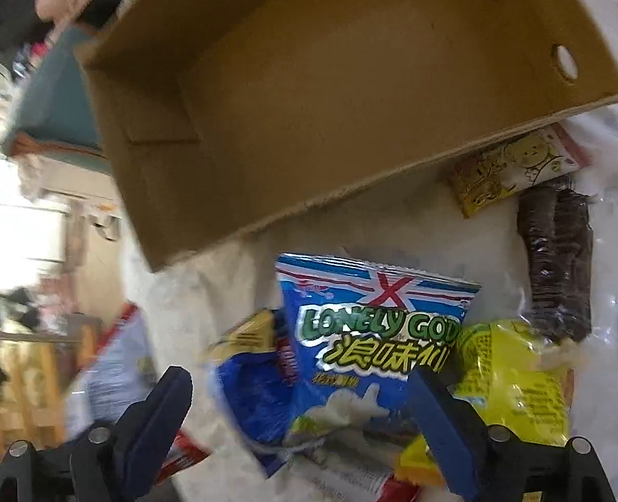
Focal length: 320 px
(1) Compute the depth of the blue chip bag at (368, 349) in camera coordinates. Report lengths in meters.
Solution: 0.133 m
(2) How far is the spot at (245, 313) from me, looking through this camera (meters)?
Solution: 0.249 m
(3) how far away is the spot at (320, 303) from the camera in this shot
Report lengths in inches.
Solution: 5.6 in
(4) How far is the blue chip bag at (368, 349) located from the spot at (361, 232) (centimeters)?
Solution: 9.6 cm
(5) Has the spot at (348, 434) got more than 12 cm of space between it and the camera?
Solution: Yes
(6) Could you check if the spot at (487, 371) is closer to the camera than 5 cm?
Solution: No
